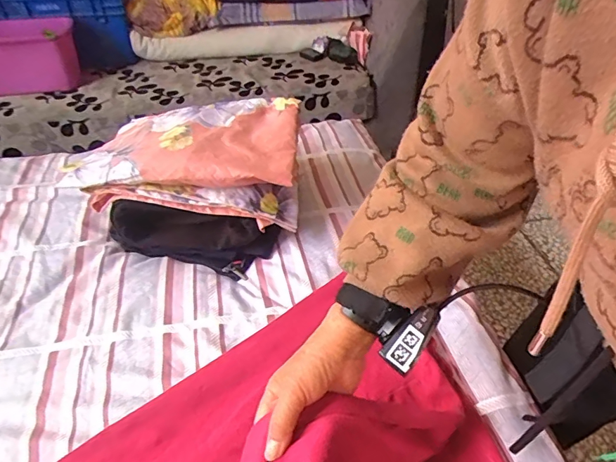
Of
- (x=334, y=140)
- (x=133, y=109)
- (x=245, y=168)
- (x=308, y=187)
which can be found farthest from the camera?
(x=133, y=109)

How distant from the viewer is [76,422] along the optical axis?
0.533 metres

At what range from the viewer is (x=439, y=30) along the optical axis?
2.032 meters

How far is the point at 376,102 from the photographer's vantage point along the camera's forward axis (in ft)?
5.376

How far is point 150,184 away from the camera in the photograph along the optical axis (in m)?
0.663

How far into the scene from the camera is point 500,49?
0.261 metres

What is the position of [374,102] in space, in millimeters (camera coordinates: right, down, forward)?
(248, -478, 1631)

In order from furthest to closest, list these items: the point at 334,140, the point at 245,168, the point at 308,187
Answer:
the point at 334,140
the point at 308,187
the point at 245,168

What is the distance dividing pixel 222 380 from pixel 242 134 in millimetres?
381

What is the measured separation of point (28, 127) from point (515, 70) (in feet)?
5.052

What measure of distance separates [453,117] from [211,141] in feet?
1.449

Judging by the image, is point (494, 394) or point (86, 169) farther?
point (86, 169)

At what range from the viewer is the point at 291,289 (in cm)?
69.9

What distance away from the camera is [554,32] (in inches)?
8.50

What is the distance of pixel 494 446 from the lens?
499 millimetres

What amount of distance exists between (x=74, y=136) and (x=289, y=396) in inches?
55.11

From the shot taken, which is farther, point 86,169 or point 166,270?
point 166,270

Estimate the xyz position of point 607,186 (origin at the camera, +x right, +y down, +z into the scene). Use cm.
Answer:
(12.3, -1.8, 18.0)

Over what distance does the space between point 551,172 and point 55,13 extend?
65.53 inches

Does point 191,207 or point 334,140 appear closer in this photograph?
point 191,207

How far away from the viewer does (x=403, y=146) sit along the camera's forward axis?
40.4 centimetres

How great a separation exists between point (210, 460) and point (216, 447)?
0.60 inches

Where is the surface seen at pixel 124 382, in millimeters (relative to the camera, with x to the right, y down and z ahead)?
(-240, 198, 572)
